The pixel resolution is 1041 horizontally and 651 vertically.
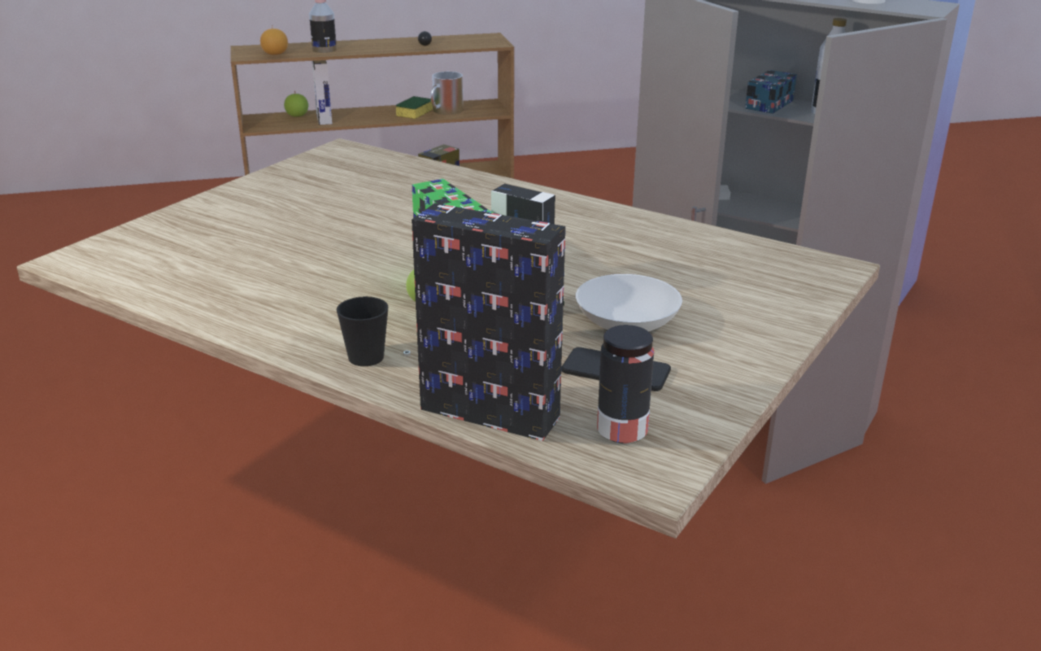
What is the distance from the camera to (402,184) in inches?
85.54

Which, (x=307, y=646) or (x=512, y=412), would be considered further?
(x=307, y=646)

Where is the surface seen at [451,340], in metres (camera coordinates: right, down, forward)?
(-0.089, 0.019, 1.343)

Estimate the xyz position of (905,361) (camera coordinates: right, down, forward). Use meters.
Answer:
(1.097, 0.103, 2.956)

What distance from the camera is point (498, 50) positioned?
9.495ft

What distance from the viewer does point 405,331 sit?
1.61 meters

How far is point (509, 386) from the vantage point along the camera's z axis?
1.34 metres

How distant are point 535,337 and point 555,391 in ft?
0.35

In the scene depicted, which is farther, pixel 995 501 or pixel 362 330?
pixel 995 501

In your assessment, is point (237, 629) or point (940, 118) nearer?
point (237, 629)

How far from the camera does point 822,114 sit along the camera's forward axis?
79.64 inches

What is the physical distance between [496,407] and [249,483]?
126.4 centimetres

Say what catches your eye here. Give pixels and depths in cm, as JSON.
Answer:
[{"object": "jar", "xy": [625, 383], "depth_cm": 130.2}, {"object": "bowl", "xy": [628, 301], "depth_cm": 168.8}]

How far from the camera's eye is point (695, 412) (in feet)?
4.65

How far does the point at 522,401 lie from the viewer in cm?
133.9

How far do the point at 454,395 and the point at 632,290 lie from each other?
0.44m

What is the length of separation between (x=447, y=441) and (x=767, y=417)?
44.7 cm

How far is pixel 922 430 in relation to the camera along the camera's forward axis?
265.3cm
